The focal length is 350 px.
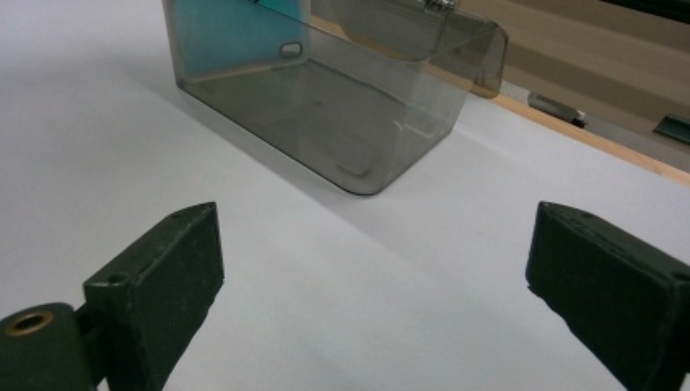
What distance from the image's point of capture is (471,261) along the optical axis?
0.220 metres

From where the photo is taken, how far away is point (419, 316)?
18.4cm

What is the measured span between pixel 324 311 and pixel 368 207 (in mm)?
85

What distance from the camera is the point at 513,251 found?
0.762 ft

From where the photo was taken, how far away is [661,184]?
1.084ft

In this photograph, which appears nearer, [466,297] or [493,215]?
[466,297]

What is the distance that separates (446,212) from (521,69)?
1.279 meters

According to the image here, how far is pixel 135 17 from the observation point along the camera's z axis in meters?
0.431

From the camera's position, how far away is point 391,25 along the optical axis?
0.347 meters

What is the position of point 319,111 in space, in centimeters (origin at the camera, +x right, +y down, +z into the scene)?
(-1.5, -5.4, 22.7)

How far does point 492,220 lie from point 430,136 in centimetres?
8.2

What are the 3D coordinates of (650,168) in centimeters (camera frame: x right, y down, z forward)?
(33.6, -3.0, 38.4)

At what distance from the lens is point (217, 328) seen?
0.163 m

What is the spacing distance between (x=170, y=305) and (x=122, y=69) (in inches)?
13.47

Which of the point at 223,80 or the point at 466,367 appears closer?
the point at 466,367

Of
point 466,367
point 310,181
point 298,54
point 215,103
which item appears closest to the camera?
point 466,367

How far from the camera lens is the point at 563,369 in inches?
6.88
